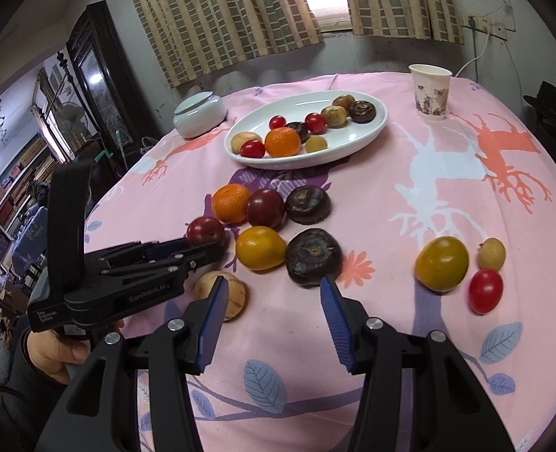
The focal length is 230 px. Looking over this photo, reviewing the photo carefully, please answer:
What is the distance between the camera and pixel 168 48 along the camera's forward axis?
881 millimetres

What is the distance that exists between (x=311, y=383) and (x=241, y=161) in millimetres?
247

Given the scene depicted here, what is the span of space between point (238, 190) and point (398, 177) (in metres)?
0.17

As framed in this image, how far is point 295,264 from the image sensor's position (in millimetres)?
164

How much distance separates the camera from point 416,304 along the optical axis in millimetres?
133

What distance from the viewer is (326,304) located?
0.361 feet

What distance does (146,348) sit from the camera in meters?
0.07

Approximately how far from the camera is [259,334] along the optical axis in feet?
0.51

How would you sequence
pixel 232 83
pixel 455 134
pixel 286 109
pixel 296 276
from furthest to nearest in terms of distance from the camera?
pixel 232 83, pixel 286 109, pixel 455 134, pixel 296 276

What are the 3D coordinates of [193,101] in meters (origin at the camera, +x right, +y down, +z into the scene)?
(-0.200, -0.293, 0.447)

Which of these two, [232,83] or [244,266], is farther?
[232,83]

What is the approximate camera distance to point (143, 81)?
1.15m

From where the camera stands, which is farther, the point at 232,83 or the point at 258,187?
the point at 232,83

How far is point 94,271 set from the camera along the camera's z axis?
0.12 m

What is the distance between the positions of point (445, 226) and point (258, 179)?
22.0 cm

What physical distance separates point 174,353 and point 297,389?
0.10m

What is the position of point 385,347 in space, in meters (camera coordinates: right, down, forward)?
(0.038, 0.042, 0.063)

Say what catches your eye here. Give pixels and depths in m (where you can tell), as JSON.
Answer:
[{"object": "white cable", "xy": [476, 58]}, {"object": "bright window", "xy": [327, 3]}, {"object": "tall dark wooden cabinet", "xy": [96, 77]}, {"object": "dark brown fruit", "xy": [313, 257], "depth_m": 0.164}]
